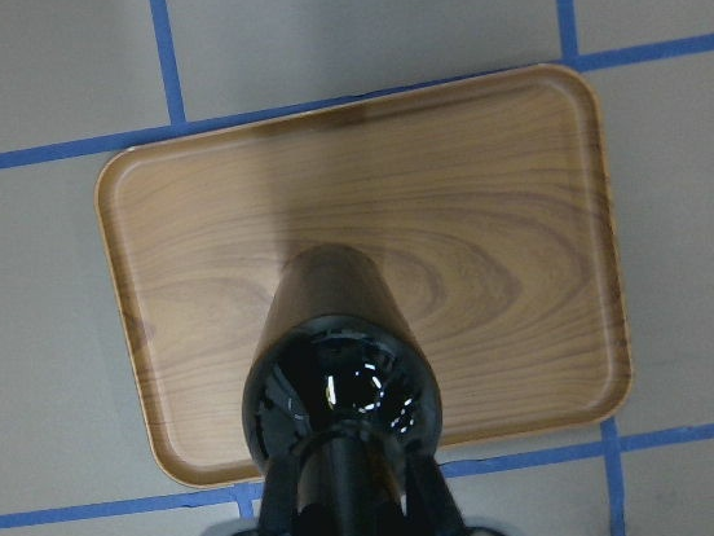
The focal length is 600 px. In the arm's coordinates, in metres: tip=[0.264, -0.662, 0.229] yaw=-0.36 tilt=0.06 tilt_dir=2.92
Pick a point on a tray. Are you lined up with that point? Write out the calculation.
Tray: pixel (468, 184)
Spot straight below the gripper: (349, 492)
Error right in the image ≈ 0.078 m
Error up in the image ≈ 0.090 m
Image right, in the arm's axes = (cos(yaw), sin(yaw)) = (cos(-0.36), sin(-0.36)) = (0.936, -0.352)
Image up, in the arm's axes = (-sin(yaw), cos(yaw)) = (0.352, 0.936)
Move = error right × image right + error up × image up = 0.078 × (0.936, -0.352) + 0.090 × (0.352, 0.936) = (0.105, 0.057) m
New position = tip + move = (0.264, -0.662) + (0.105, 0.057) = (0.369, -0.605) m
Length of the move = √(0.105² + 0.057²) = 0.119 m
Lined up (within 0.02 m)? 0.119 ≥ 0.02, so no
